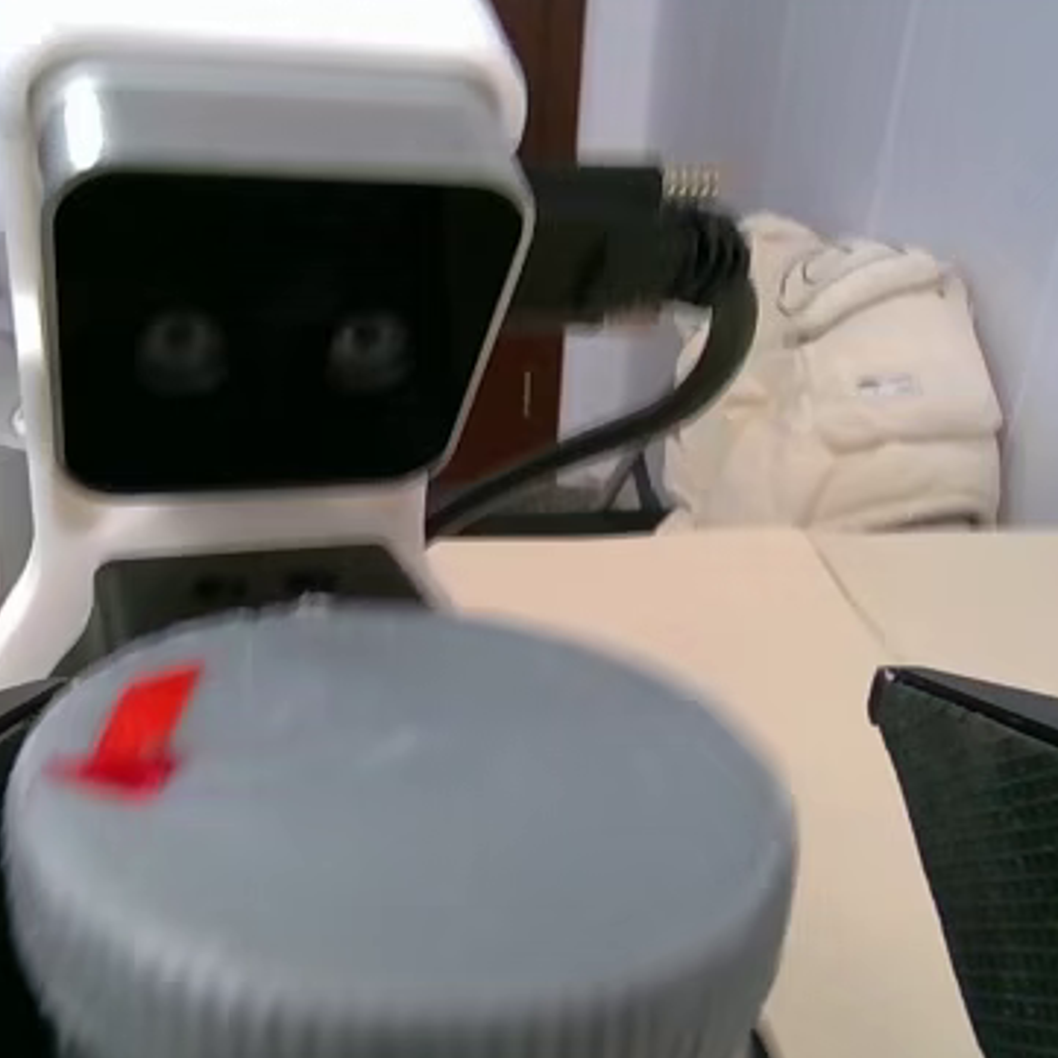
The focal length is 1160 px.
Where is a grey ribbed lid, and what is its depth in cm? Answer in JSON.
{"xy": [479, 851], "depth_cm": 6.7}
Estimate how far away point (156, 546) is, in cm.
12.9
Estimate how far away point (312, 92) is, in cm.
9.9
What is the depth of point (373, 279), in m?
0.11
